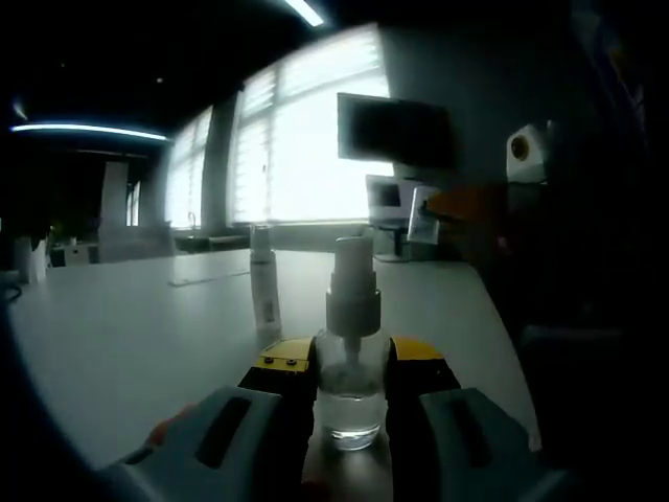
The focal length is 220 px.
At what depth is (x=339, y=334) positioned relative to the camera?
0.274 feet

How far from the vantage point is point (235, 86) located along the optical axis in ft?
7.103

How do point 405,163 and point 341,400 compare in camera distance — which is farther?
point 405,163

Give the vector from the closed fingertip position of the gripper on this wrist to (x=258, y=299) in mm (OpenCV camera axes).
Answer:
(-87, 13, 100)

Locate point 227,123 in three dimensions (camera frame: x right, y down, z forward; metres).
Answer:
(-1.400, -1.441, 2.201)

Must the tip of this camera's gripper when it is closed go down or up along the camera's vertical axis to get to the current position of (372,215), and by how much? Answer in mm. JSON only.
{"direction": "up", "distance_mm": 168}

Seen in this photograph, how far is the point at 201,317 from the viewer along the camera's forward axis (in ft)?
0.807

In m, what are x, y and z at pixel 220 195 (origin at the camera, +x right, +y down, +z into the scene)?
(-1.365, -0.521, 2.207)

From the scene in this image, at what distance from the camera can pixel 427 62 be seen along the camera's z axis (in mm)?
1124

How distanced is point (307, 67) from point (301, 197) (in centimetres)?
134.4

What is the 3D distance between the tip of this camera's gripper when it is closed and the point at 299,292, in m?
0.283

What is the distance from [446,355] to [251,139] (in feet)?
7.867

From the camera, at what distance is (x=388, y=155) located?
99.0 cm

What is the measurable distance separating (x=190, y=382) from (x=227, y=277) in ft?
1.382

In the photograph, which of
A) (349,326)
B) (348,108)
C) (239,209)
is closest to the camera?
(349,326)

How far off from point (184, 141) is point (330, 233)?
3.371 metres

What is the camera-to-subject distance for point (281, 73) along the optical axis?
182.5 cm

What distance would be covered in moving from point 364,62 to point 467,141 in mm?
1118

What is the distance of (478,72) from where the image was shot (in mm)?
953

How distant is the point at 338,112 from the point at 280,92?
1.365 metres

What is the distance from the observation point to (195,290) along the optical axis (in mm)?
369

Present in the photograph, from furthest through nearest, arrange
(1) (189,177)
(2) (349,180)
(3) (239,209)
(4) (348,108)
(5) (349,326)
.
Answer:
1. (1) (189,177)
2. (3) (239,209)
3. (2) (349,180)
4. (4) (348,108)
5. (5) (349,326)

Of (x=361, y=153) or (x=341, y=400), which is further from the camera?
(x=361, y=153)

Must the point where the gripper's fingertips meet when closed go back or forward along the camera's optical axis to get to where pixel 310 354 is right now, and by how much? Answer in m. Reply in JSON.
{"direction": "back", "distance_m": 0.032}

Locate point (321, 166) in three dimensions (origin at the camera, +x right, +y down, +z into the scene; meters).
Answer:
(-0.150, -0.562, 1.613)

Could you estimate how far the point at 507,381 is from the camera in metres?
0.102

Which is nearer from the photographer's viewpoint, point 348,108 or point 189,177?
point 348,108
